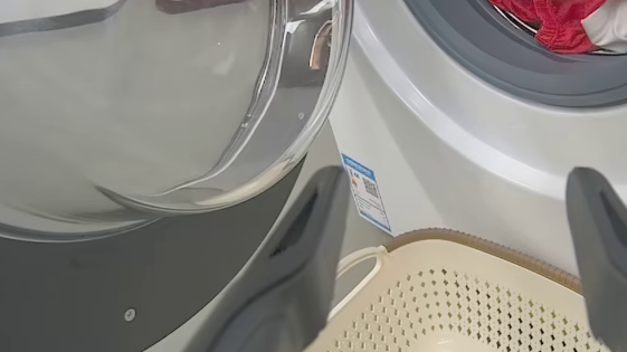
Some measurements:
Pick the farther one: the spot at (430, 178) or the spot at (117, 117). The spot at (430, 178)
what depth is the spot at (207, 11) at Approx. 0.30 metres
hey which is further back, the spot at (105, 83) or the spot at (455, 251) The spot at (455, 251)
